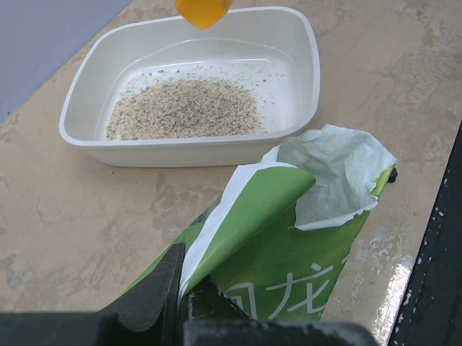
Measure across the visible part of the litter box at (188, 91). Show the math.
True size ≈ 35.9 cm
Edges: (63, 106), (319, 77)
Size in pixels = √((319 − 63)² + (106 − 77)²) = 258 px
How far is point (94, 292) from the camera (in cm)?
39.7
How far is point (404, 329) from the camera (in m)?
0.314
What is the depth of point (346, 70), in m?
0.513
